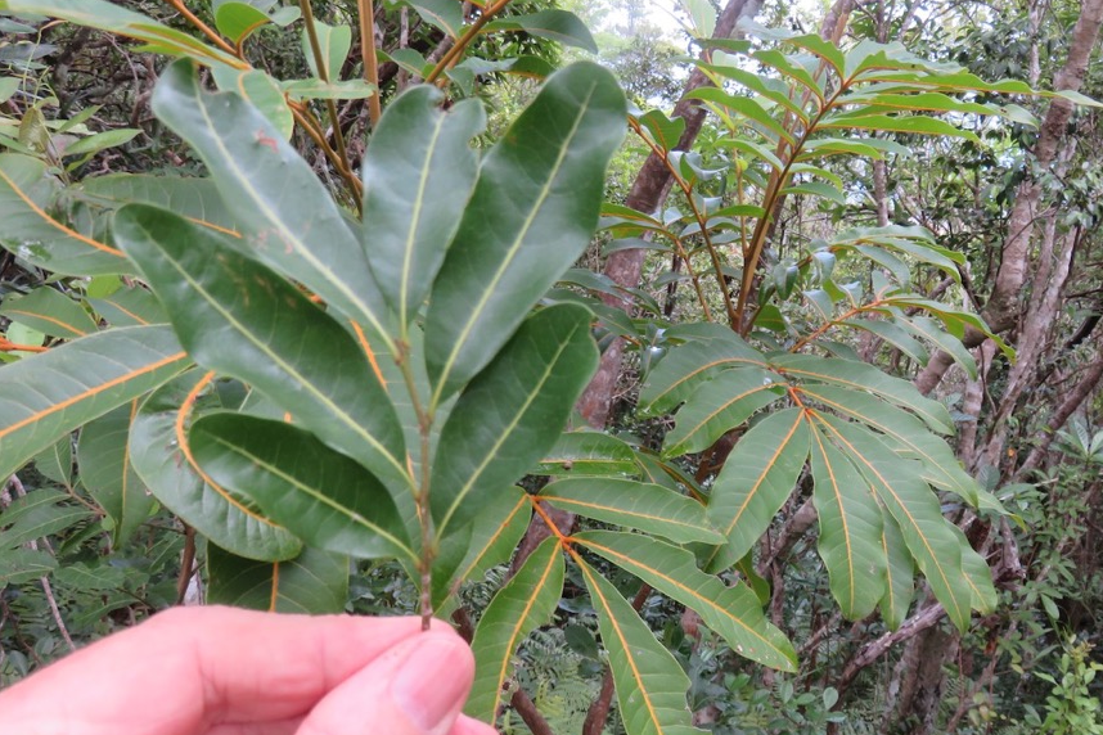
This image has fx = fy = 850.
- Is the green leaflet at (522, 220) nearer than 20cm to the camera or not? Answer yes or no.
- yes
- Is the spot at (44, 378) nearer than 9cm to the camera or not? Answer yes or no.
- no
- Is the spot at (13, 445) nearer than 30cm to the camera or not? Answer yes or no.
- yes
